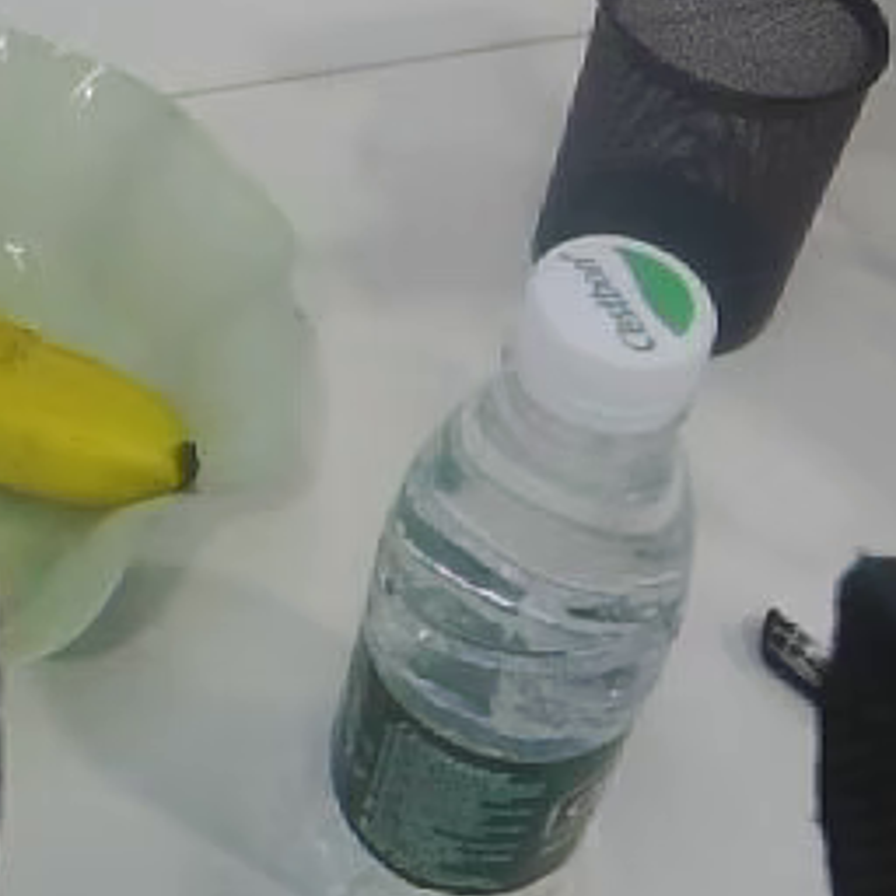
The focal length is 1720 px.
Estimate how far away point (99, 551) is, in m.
0.390
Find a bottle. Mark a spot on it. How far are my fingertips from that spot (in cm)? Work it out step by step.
Where the fingertips would meet: pixel (415, 685), depth ≈ 12.0 cm
Bottle: pixel (530, 582), depth ≈ 30.0 cm
Forward = object depth − fingertip depth = 30.0 − 12.0 = 18.0 cm
Right of the fingertips ≈ 2.3 cm
Down from the fingertips ≈ 2.9 cm
Distance = √(forward² + right² + down²) = √(18.0² + 2.3² + 2.9²) = 18.4 cm
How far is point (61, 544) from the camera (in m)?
0.432
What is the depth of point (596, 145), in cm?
49.7
